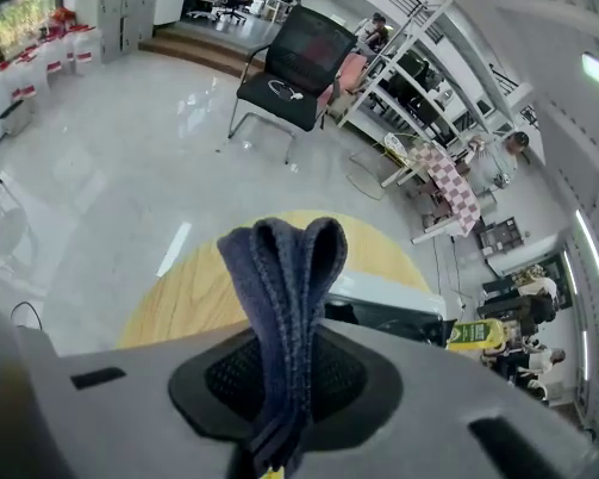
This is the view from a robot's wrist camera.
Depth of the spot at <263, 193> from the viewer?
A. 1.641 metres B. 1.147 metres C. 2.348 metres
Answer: B.
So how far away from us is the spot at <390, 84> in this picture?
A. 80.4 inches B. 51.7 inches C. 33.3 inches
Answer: A.
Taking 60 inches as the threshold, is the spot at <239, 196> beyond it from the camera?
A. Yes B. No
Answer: B.
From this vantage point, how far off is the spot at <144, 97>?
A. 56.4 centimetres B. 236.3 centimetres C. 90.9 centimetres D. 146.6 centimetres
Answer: C.
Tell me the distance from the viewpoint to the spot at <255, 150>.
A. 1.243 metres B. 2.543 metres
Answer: A.
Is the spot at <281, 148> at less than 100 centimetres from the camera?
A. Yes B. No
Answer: B.
